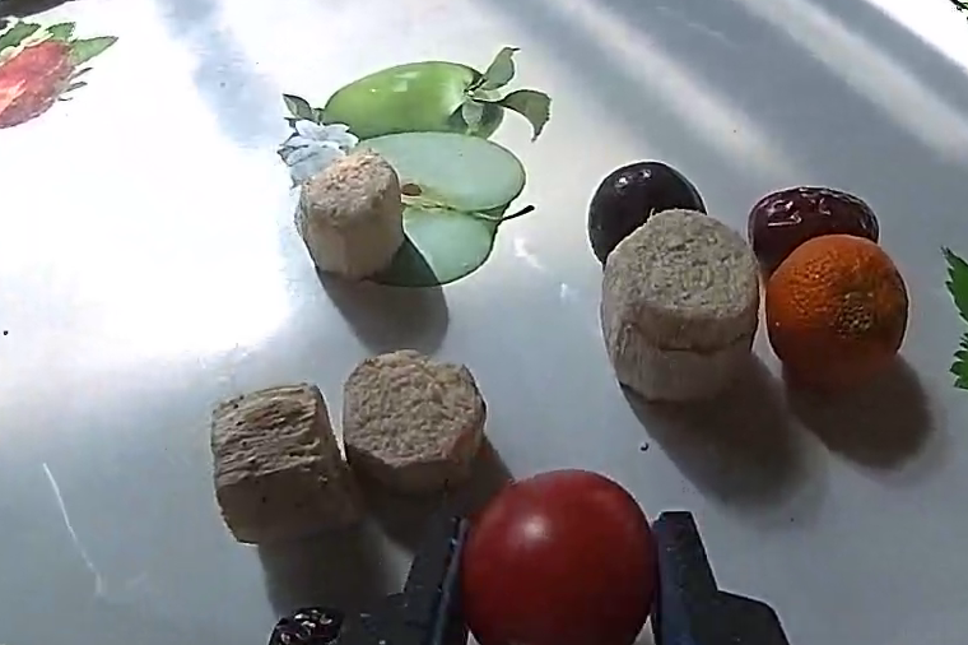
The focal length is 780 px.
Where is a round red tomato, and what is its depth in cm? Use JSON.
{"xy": [559, 590], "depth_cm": 9.7}
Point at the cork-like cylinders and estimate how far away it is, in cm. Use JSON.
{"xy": [417, 421], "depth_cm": 14.0}
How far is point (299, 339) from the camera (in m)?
0.167
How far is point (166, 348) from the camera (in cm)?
16.4
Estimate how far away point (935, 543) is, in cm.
14.3
